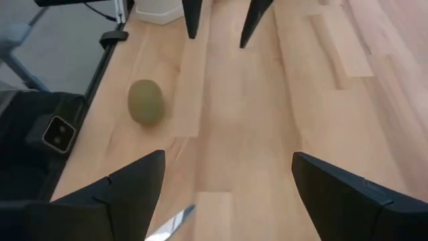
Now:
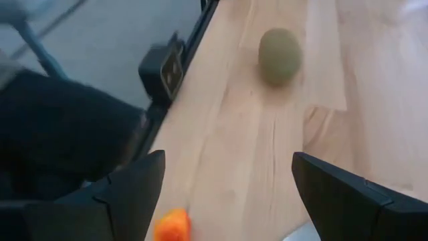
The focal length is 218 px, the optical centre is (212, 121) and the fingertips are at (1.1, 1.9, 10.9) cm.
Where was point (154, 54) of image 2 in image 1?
[37, 127]
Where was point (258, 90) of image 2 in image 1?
[134, 132]
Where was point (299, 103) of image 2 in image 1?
[164, 137]
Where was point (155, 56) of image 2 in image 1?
[38, 128]
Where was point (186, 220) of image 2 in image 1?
out of view
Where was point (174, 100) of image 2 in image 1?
[71, 151]
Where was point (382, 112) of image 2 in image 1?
[222, 133]
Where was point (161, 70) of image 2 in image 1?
[43, 137]
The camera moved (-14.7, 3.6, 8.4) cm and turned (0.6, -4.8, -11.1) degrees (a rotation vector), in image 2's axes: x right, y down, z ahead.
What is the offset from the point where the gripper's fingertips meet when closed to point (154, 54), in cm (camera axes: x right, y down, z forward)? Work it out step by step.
In image 1: (37, 127)
Lens distortion: small
Without the rotation = (37, 127) rotated by (-0.6, 4.8, 11.1) degrees = (67, 99)
Disparity in x = 67 - 154 = -87 px
Pixels from centre = 67 - 212 = -145 px
Depth = (focal length * move right - pixels from centre * move ahead) / disparity = (218 * (-14.7) - (-145) * 8.4) / (-87) = (-3204.6 - (-1218)) / (-87) = -1986.6 / (-87) = 22.8 cm
Right of the camera = (x - centre x) * depth / focal length = (154 - 212) * 22.8 / 218 = -6.1 cm
Down from the camera = (y - centre y) * depth / focal length = (54 - 121) * 22.8 / 218 = -7.0 cm
From the fingertips = (right, down, depth) - fingertips = (-6.1, -7.0, 22.8) - (1.1, 1.9, 10.9) = (-7.2, -8.9, 11.9) cm
Is that point where the fingertips would close? no
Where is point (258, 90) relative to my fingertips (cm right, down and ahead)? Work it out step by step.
In image 1: (134, 132)
Lens distortion: small
Without the rotation = (134, 132) rotated by (-0.6, 4.8, 11.1) degrees = (153, 121)
Disparity in x = 153 - 258 = -105 px
Pixels from centre = 153 - 212 = -59 px
Depth = (focal length * move right - pixels from centre * move ahead) / disparity = (218 * (-14.7) - (-59) * 8.4) / (-105) = (-3204.6 - (-495.6)) / (-105) = -2709 / (-105) = 25.8 cm
Right of the camera = (x - centre x) * depth / focal length = (258 - 212) * 25.8 / 218 = 5.4 cm
Down from the camera = (y - centre y) * depth / focal length = (90 - 121) * 25.8 / 218 = -3.7 cm
From the fingertips = (right, down, depth) - fingertips = (5.4, -3.7, 25.8) - (1.1, 1.9, 10.9) = (4.3, -5.6, 14.9) cm
Is that point where the fingertips would close? no
